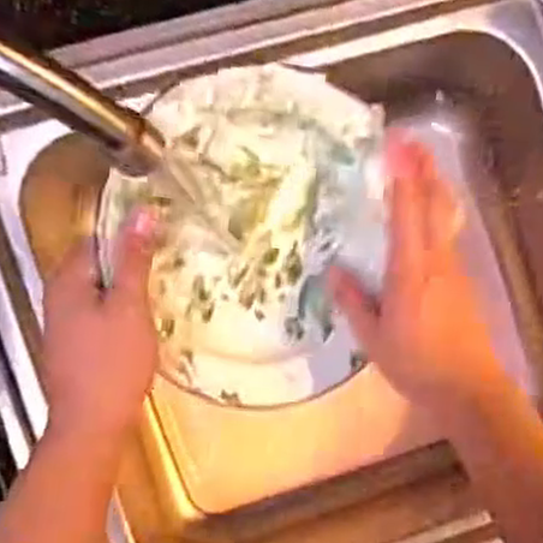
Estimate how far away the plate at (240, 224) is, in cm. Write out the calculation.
Endpoints: (240, 67), (240, 408)
True span ≈ 22.4 cm
Span in pixels = 408 - 67 = 341 px
Focal length ≈ 880 px
Distance from the camera = focal length · true span / span in pixels = 880 · 22.4 / 341 = 57.8 cm
